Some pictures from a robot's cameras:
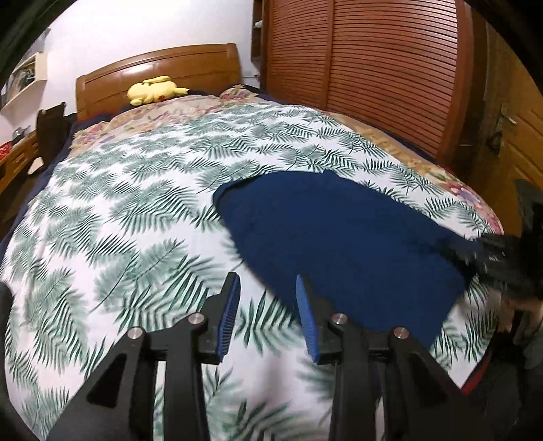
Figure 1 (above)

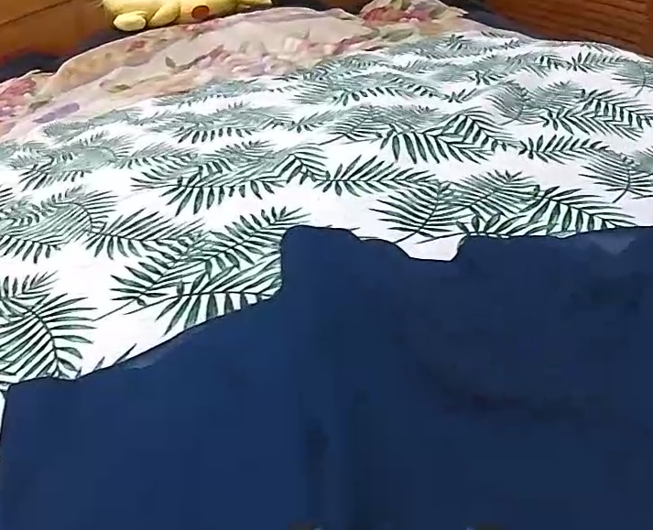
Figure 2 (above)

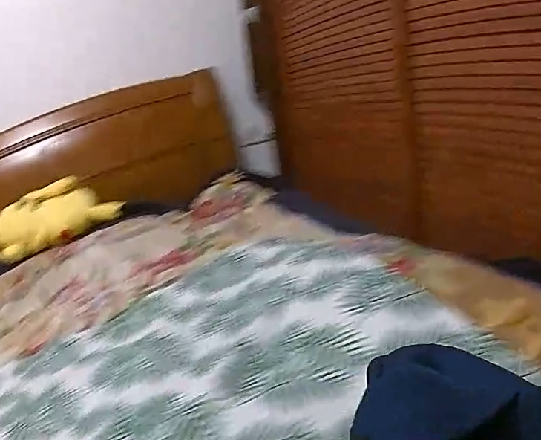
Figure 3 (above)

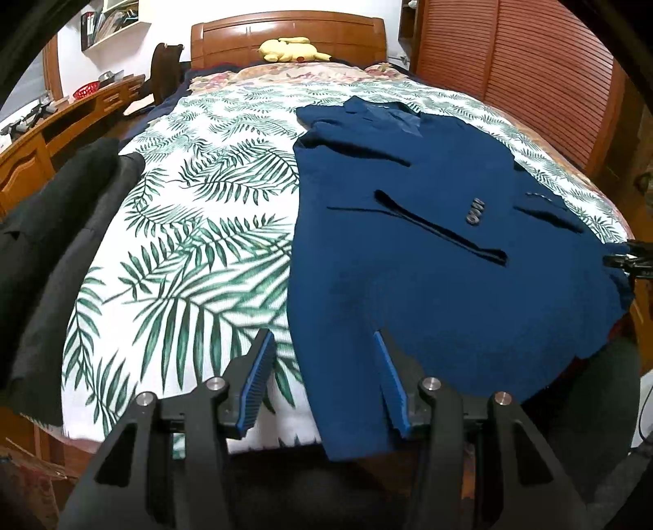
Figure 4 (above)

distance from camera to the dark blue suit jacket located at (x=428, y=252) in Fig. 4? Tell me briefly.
Estimated at 17.6 cm.
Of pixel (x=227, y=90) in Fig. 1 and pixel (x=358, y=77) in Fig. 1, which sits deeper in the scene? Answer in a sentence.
That would be pixel (x=227, y=90) in Fig. 1.
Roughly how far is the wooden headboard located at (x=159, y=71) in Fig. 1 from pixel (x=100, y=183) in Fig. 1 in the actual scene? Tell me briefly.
About 140.2 cm, straight-line.
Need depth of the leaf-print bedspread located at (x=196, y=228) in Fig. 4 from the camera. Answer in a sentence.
I'd say 20.2 cm.
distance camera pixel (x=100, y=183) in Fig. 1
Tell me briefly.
42.5 cm, roughly.
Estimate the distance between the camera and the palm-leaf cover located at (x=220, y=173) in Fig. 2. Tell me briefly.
Close to 55.9 cm.
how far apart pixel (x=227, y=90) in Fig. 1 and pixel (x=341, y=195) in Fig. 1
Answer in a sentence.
The distance is about 158.4 cm.
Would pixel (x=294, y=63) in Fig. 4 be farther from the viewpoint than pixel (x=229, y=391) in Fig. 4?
Yes
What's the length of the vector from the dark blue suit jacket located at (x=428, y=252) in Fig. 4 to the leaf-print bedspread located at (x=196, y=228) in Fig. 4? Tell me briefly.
Estimated: 19.6 cm.
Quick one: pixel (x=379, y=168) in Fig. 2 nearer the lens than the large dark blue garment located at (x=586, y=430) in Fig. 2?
No
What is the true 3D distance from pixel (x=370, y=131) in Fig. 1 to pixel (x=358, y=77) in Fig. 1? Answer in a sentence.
It's about 38.7 cm.
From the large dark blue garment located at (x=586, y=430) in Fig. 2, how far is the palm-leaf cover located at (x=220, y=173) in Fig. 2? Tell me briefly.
~43.7 cm
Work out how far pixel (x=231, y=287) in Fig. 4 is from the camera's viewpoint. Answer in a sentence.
It's roughly 14.6 cm from the lens.
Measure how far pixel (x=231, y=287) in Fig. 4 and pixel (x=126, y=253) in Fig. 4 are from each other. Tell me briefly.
About 12.5 cm apart.
